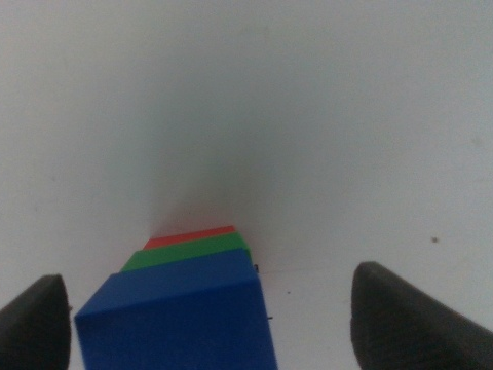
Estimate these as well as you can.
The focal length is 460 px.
tcp to the blue cube at (175, 319) along the approach axis, how far
a) 5.5 centimeters b) 3.4 centimeters
b
Sighting down the gripper, is the blue cube at (175, 319) within 1 centimeter of that line?
a) No b) Yes
a
